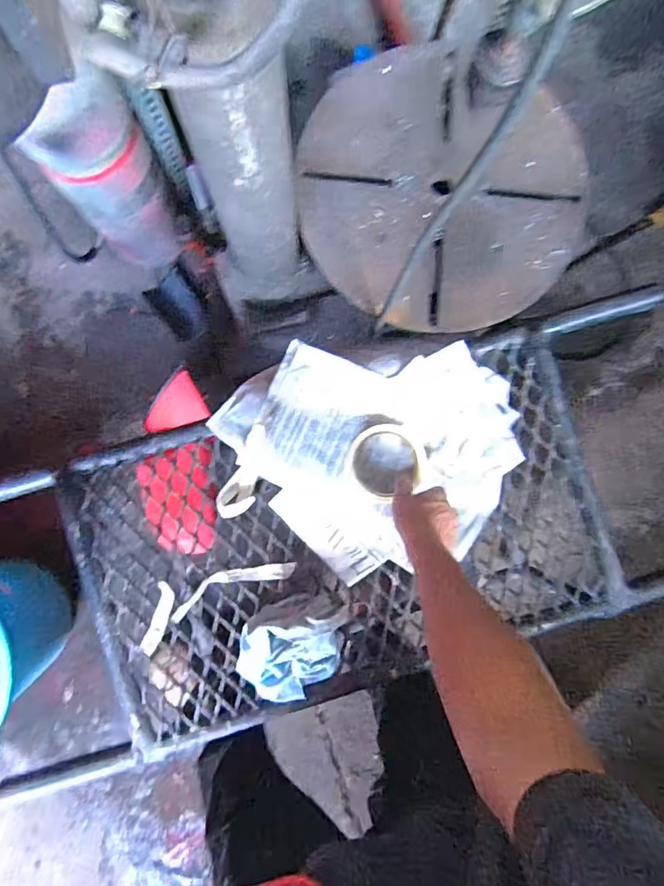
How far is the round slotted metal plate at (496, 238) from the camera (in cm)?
68.5
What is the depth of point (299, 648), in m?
0.59
